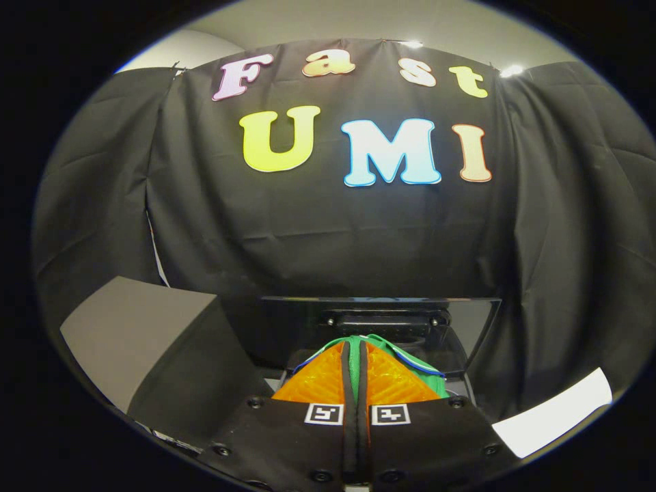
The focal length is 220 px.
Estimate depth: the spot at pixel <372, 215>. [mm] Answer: approx. 793 mm
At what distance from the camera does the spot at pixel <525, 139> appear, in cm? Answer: approx. 56.3 cm
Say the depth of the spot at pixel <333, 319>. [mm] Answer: approx. 308 mm
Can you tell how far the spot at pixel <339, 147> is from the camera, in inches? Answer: approx. 29.7 in
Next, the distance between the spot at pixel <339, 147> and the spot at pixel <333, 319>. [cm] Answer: approx. 70.2 cm
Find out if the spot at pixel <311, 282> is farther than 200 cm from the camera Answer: no
